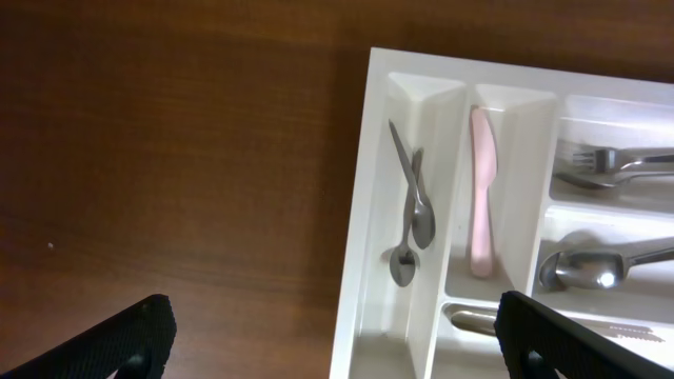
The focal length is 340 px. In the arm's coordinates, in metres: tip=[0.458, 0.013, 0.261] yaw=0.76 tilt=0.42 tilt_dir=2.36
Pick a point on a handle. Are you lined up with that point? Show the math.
Handle: at (480, 242)
Going straight down, the gripper lands at: (340, 211)
Error right in the picture: about 0.148 m
Error up in the picture: about -0.030 m
Picture right, in the arm's axes = (cos(yaw), sin(yaw)) = (cos(0.76), sin(0.76)) = (0.725, 0.689)
Picture up, in the arm's axes = (-sin(yaw), cos(yaw)) = (-0.689, 0.725)
Move = error right * picture right + error up * picture up = 0.148 * (0.725, 0.689) + (-0.030) * (-0.689, 0.725) = (0.128, 0.080) m
Goal = tip + move = (0.458, 0.013) + (0.128, 0.080) = (0.586, 0.093) m
Length of the move = sqrt(0.128^2 + 0.080^2) = 0.151 m
Lined up (within 0.02 m)? 0.151 >= 0.02, so no
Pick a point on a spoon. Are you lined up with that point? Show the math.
Spoon: at (591, 268)
Going straight down, the gripper lands at: (340, 211)
Error right in the picture: about 0.260 m
Error up in the picture: about -0.055 m
Picture right, in the arm's axes = (cos(yaw), sin(yaw)) = (cos(0.76), sin(0.76)) = (0.725, 0.689)
Picture up, in the arm's axes = (-sin(yaw), cos(yaw)) = (-0.689, 0.725)
Move = error right * picture right + error up * picture up = 0.260 * (0.725, 0.689) + (-0.055) * (-0.689, 0.725) = (0.226, 0.139) m
Goal = tip + move = (0.458, 0.013) + (0.226, 0.139) = (0.684, 0.152) m
Length of the move = sqrt(0.226^2 + 0.139^2) = 0.265 m
Lined up (within 0.02 m)? 0.265 >= 0.02, so no
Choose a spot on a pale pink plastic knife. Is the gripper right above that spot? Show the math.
Pale pink plastic knife: at (482, 137)
Going straight down, the gripper lands at: (340, 211)
Error right in the picture: about 0.147 m
Error up in the picture: about 0.079 m
Picture right, in the arm's axes = (cos(yaw), sin(yaw)) = (cos(0.76), sin(0.76)) = (0.725, 0.689)
Picture up, in the arm's axes = (-sin(yaw), cos(yaw)) = (-0.689, 0.725)
Move = error right * picture right + error up * picture up = 0.147 * (0.725, 0.689) + 0.079 * (-0.689, 0.725) = (0.052, 0.159) m
Goal = tip + move = (0.458, 0.013) + (0.052, 0.159) = (0.510, 0.172) m
Length of the move = sqrt(0.052^2 + 0.159^2) = 0.167 m
Lined up (within 0.02 m)? 0.167 >= 0.02, so no
